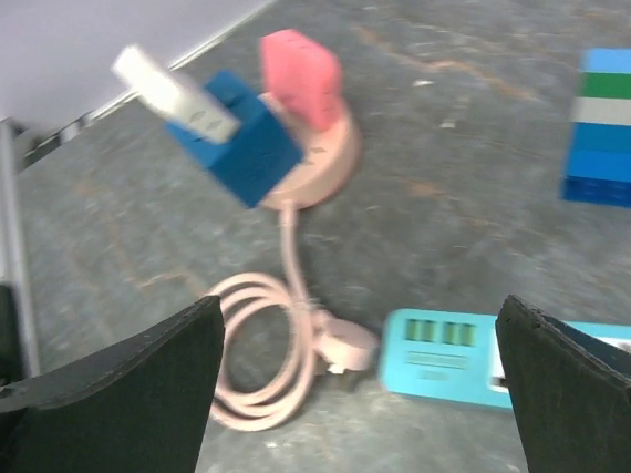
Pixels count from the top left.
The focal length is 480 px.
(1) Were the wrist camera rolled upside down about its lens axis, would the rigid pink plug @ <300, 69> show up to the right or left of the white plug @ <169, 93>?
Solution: Left
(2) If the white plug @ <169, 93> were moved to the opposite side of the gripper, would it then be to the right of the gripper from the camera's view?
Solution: Yes
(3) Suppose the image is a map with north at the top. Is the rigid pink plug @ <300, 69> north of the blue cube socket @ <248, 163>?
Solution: Yes
